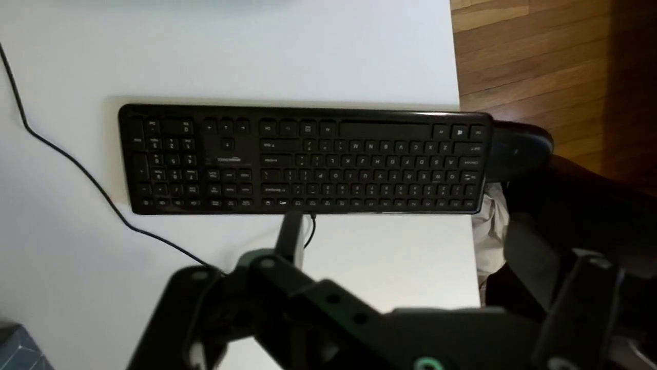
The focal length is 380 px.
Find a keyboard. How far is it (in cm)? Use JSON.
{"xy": [219, 160], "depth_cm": 45.8}
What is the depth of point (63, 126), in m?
0.444
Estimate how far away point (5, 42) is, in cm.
40.5
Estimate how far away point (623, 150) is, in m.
1.462
